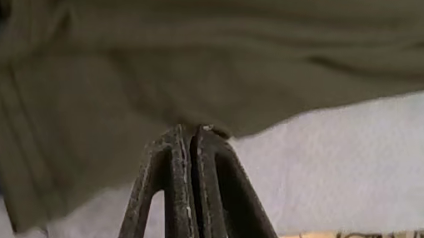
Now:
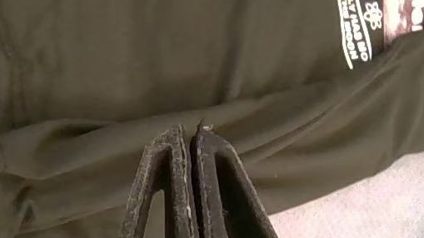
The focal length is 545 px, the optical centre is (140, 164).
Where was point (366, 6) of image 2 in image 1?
out of view
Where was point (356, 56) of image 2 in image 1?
out of view
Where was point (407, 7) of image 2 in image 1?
out of view
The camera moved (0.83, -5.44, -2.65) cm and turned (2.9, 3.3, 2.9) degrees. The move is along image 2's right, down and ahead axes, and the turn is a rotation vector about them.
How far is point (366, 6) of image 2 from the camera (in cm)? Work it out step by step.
Same point in image 1: out of view, so can't triangulate
Depth ~ 40.7 cm
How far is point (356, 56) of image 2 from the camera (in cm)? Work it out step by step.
Same point in image 1: out of view, so can't triangulate
Depth ~ 39.7 cm
